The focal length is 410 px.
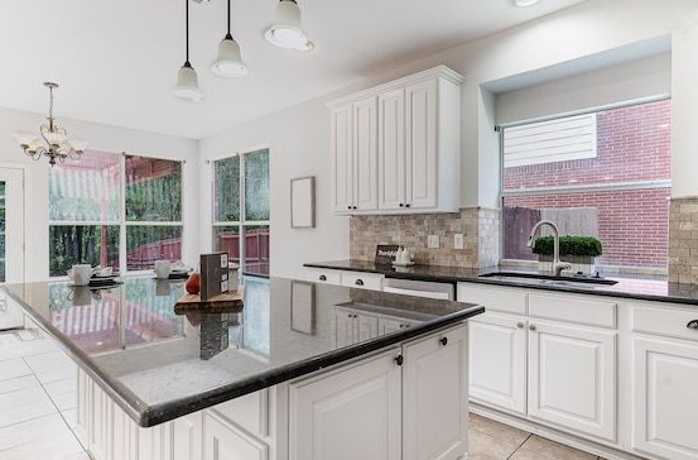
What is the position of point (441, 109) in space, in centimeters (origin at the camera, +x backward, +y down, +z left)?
(-313, -93, -71)

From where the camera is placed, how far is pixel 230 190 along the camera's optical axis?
6155mm

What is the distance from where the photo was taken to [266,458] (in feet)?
3.19

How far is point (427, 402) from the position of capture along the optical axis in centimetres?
143

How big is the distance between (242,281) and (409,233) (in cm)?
183

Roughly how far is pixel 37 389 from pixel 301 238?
8.97 ft

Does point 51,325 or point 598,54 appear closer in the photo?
point 51,325

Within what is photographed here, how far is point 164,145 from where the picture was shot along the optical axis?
6.31m

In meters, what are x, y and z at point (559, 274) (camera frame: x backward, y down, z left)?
(-2.75, 0.30, -1.44)

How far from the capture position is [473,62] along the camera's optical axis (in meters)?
3.25

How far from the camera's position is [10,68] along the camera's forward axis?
3.80 meters

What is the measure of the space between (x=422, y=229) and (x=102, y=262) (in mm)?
4716

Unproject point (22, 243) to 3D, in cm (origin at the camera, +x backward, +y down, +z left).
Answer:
(-515, 16, 405)

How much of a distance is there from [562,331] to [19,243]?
6010 millimetres

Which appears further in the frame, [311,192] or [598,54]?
[311,192]

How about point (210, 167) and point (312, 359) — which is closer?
point (312, 359)

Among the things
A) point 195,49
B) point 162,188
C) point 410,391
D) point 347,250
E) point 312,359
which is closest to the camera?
point 312,359

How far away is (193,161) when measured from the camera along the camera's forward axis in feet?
21.8

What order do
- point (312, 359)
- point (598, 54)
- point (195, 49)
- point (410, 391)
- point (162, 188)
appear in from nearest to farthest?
point (312, 359)
point (410, 391)
point (598, 54)
point (195, 49)
point (162, 188)

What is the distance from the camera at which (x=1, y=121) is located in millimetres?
4950

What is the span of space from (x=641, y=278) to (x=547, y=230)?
0.74 meters

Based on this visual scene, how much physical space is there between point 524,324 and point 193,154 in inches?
228

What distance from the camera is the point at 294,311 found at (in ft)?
4.97
